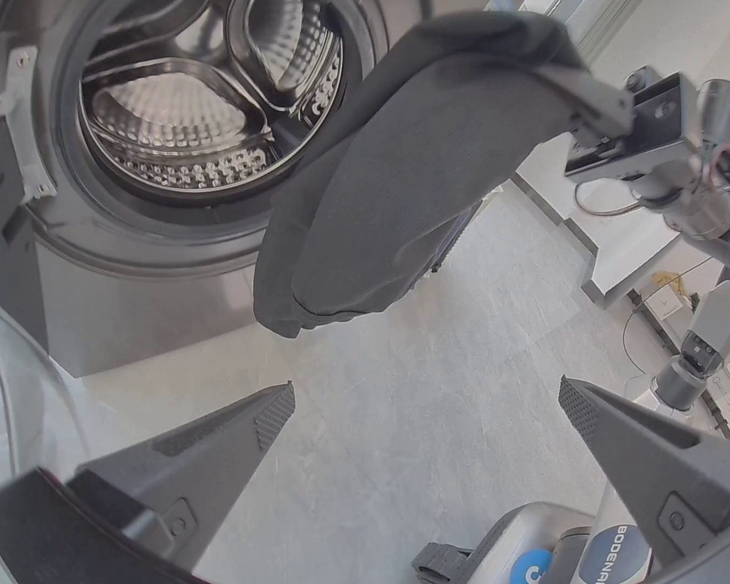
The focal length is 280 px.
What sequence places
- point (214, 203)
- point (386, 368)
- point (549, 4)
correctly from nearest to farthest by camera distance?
1. point (214, 203)
2. point (386, 368)
3. point (549, 4)

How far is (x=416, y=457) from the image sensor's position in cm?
59.7

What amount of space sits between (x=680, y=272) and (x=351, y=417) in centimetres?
266.0

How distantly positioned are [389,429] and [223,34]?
0.820 meters

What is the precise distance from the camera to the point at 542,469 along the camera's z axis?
0.670 m

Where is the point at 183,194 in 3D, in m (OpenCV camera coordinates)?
(-0.247, -0.119, 0.338)

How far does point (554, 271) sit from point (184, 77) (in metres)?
1.844

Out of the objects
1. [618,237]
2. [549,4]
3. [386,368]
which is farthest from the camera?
[618,237]

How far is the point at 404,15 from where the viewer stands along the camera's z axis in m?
0.200

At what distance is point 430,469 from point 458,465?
7.9 centimetres

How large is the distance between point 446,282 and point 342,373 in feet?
1.714

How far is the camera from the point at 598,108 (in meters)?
0.100

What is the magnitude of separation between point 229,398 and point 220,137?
50.1 cm

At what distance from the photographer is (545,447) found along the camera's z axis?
0.719 meters

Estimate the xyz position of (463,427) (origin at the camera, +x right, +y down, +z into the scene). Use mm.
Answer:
(239, 359, 679)

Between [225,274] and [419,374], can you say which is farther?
[419,374]

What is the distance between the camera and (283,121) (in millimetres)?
540

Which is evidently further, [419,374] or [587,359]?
[587,359]

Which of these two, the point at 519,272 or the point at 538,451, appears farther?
the point at 519,272

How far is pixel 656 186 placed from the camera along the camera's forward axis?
12.3cm

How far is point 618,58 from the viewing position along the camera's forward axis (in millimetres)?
1077

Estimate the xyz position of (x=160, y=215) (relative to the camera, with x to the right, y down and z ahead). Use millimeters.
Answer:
(-243, -78, 294)

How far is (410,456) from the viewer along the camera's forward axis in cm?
59.5
